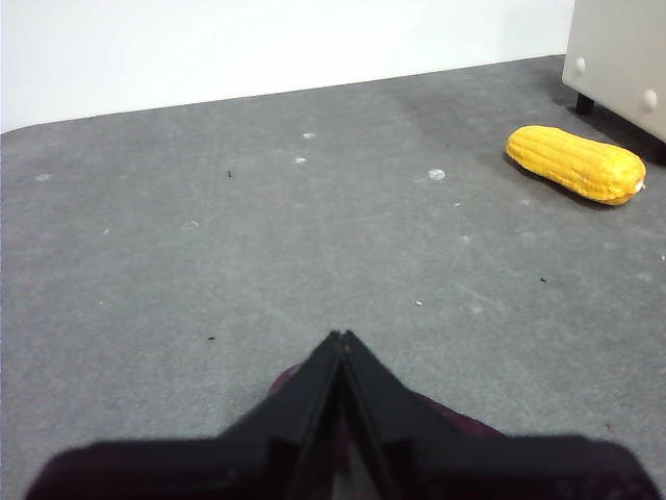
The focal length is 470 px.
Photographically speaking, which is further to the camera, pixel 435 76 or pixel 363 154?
pixel 435 76

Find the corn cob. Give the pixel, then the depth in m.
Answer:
(574, 163), 0.381 m

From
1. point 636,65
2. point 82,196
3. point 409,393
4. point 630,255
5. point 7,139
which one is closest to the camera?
point 409,393

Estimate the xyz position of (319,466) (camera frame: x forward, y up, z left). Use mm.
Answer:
(90, -41, 4)

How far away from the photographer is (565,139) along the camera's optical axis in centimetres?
40.2

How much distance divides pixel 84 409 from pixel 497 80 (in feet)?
2.09

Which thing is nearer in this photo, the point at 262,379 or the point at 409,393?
the point at 409,393

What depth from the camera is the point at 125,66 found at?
666mm

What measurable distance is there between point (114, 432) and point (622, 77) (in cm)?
50.4

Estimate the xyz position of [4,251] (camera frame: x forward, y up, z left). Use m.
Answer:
(0.405, -0.001, 0.287)

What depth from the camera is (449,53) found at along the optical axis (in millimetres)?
733

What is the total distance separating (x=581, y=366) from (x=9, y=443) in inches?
12.02

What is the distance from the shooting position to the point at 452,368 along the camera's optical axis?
26.2 centimetres

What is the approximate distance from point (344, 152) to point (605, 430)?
370 mm

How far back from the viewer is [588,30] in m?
0.49

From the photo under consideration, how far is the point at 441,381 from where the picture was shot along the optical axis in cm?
25.5

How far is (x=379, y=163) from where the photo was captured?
487mm

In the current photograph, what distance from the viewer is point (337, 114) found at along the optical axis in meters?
0.62
